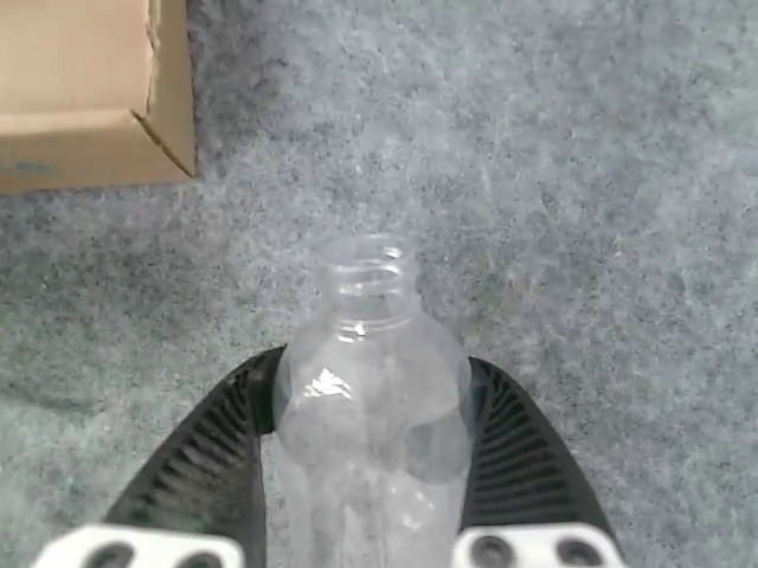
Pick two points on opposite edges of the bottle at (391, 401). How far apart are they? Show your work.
Actual size ~ 4.6 cm
Endpoints: (274, 401), (470, 401)
Size in the image = 470 - 274 = 196 px
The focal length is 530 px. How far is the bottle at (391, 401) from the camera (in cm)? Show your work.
Distance = focal length * actual size / size in the image = 530 * 4.6 / 196 = 12.4 cm
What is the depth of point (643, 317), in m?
0.202
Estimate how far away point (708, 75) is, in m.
0.216
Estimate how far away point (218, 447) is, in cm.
9.8
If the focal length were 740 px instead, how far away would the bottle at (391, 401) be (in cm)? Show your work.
Distance = focal length * actual size / size in the image = 740 * 4.6 / 196 = 17.4 cm
